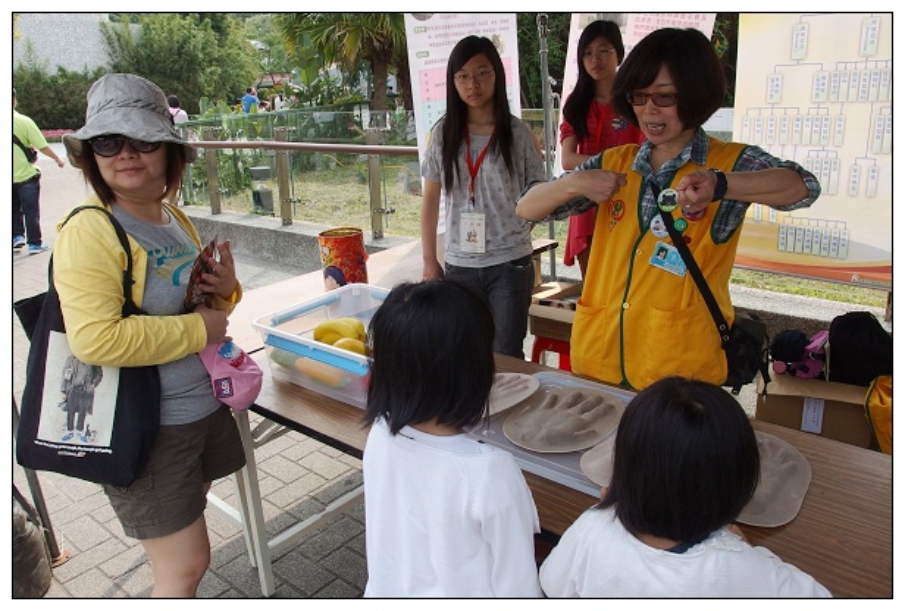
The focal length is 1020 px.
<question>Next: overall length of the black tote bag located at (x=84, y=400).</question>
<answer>0.55m</answer>
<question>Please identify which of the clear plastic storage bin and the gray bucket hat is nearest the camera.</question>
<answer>the gray bucket hat</answer>
